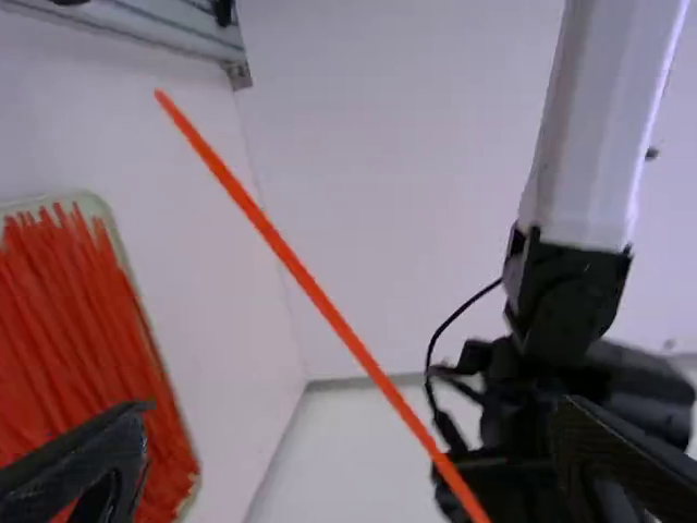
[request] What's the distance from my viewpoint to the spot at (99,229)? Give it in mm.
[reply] Roughly 427 millimetres from the viewpoint.
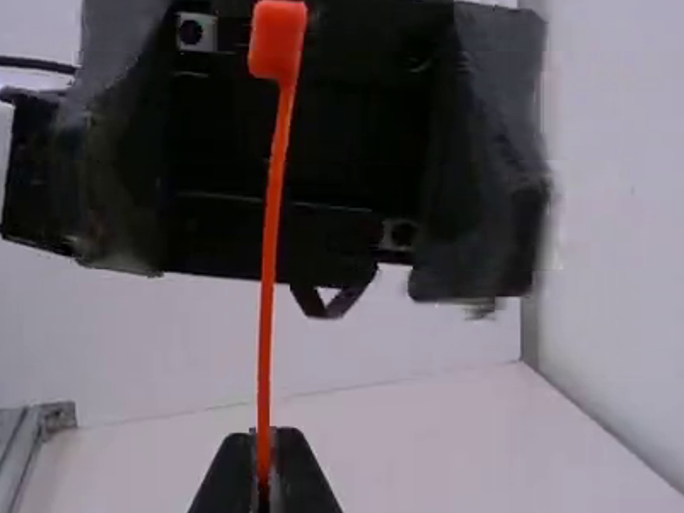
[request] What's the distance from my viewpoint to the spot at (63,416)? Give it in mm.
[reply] Roughly 837 millimetres from the viewpoint.
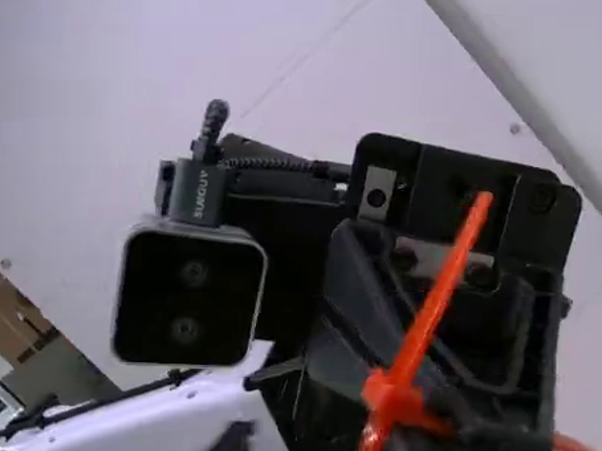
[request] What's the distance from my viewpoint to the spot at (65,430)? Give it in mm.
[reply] Roughly 300 millimetres from the viewpoint.
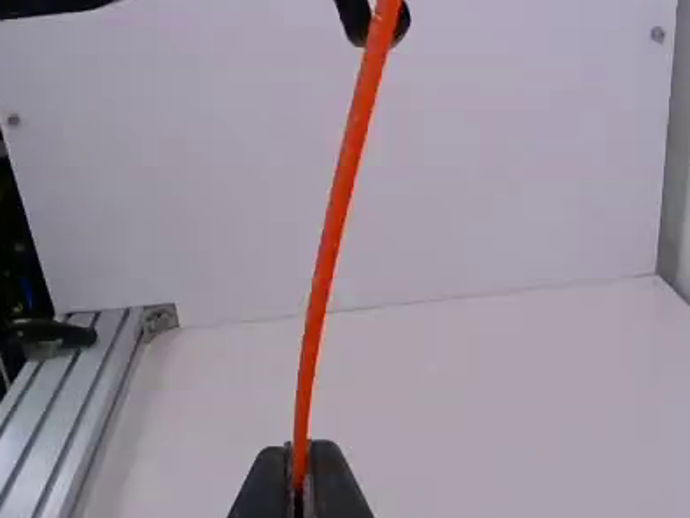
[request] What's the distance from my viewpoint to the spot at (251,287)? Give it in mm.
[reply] Roughly 870 millimetres from the viewpoint.
